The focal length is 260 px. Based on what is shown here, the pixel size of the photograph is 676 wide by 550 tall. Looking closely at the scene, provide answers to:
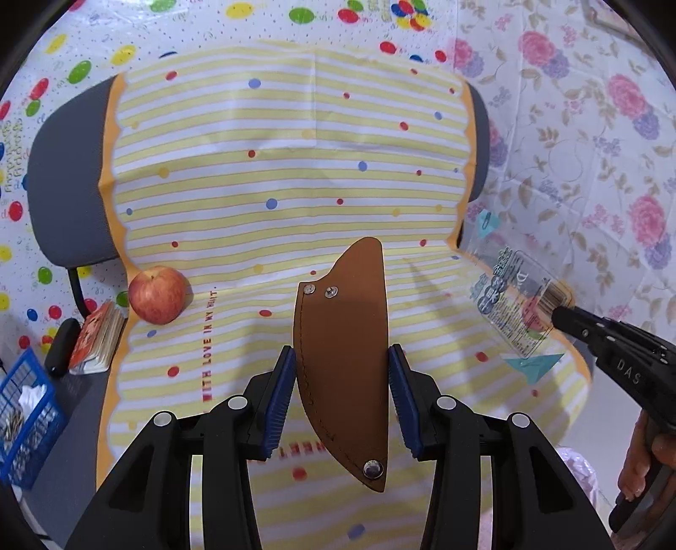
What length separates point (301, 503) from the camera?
0.430 feet

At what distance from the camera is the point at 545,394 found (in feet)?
0.676

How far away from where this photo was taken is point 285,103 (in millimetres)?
256

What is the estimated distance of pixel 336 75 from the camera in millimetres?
269

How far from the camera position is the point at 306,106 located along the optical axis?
0.269 meters

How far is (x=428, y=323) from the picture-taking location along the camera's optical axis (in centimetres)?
29.9

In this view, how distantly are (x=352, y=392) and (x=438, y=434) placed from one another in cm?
5.7

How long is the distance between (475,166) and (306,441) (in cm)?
48.9

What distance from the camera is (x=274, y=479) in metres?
0.144

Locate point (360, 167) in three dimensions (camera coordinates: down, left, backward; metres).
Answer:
(-0.168, -0.028, -0.336)

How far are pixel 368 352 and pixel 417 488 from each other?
0.398 feet

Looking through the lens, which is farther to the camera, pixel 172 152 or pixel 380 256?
pixel 172 152

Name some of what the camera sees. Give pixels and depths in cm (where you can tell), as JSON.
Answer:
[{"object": "whole red apple", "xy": [157, 295], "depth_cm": 25.1}, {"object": "blue wire basket", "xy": [25, 418]}, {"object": "grey office chair", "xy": [70, 186]}, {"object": "small orange booklet", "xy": [95, 338]}]

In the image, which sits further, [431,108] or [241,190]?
[431,108]

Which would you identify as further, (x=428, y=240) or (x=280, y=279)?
(x=428, y=240)

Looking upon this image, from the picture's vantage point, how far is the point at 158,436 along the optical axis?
0.052 meters

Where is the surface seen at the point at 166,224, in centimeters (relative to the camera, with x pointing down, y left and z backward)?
(-8.2, 22.1, -27.1)

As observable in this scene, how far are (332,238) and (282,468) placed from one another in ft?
1.009
